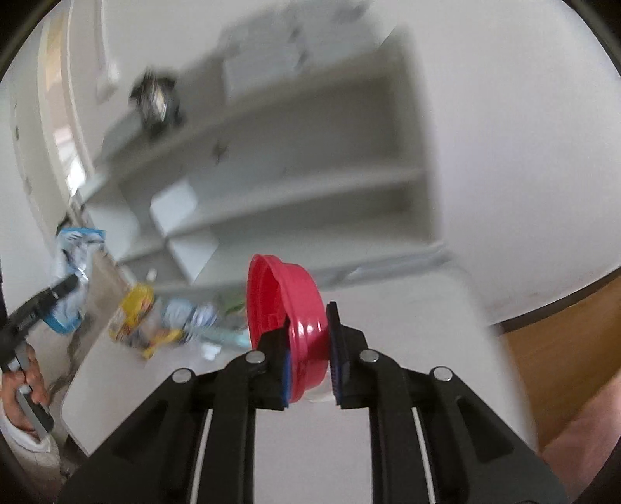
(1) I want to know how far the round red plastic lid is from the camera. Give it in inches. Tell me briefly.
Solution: Somewhere near 4.0 inches.
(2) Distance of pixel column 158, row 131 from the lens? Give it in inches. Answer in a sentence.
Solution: The camera is 13.9 inches from pixel column 158, row 131.
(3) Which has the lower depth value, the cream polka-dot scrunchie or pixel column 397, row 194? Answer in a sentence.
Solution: I can't find the cream polka-dot scrunchie in this picture.
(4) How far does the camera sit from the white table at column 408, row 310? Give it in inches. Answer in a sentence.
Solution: The white table at column 408, row 310 sits about 11.3 inches away.
